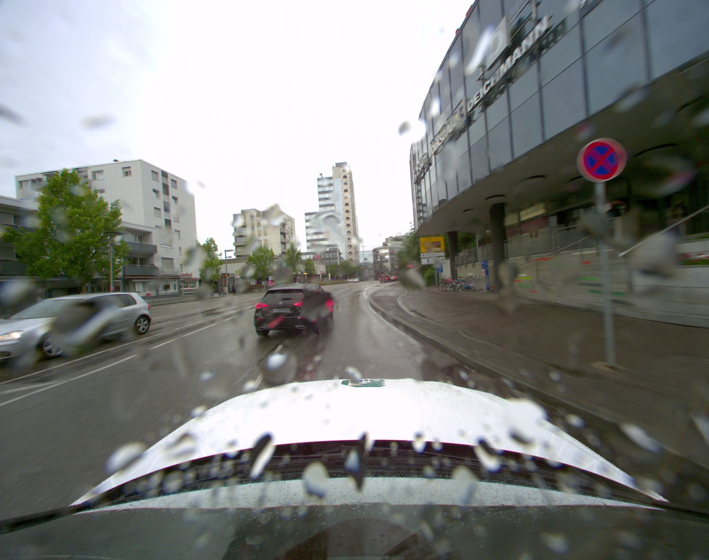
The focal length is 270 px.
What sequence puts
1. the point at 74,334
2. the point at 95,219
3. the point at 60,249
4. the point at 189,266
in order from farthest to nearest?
the point at 189,266 > the point at 95,219 > the point at 60,249 > the point at 74,334

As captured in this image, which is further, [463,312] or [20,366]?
[463,312]

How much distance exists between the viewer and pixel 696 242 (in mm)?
5908

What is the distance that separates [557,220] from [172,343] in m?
9.30

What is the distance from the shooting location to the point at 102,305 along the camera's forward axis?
7821 mm

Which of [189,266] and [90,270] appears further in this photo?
[189,266]

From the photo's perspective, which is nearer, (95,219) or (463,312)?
(463,312)

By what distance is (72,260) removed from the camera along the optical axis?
67.1 ft

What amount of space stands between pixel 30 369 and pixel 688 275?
14.1 m

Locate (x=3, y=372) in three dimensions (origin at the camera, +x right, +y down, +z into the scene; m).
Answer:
(-7.53, 1.95, 5.62)

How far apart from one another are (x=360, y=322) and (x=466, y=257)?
14150 mm

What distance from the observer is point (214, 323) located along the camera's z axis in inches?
405

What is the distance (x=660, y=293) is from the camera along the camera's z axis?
235 inches

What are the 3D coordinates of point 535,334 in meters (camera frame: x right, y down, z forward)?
(3.73, 1.17, 5.60)

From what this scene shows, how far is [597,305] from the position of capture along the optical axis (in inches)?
280

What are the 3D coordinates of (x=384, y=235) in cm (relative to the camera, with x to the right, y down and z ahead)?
(264, -452, 2816)

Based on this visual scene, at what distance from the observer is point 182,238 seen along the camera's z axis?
44.8 metres

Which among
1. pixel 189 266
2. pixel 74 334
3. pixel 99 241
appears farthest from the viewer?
pixel 189 266

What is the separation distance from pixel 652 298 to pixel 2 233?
3700 cm

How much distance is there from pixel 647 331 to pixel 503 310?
3675 mm

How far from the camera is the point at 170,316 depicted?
13872 millimetres

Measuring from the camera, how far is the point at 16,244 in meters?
18.8

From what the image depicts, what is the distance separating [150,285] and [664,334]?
42626 millimetres
